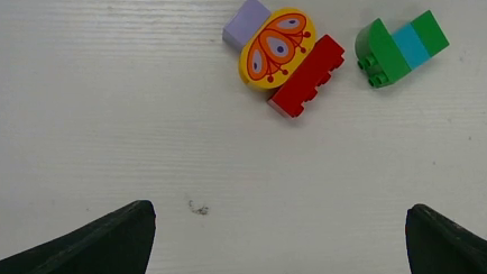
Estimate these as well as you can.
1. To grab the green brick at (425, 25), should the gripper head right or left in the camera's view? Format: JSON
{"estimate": "right"}
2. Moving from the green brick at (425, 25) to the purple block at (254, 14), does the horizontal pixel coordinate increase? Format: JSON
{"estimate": "no"}
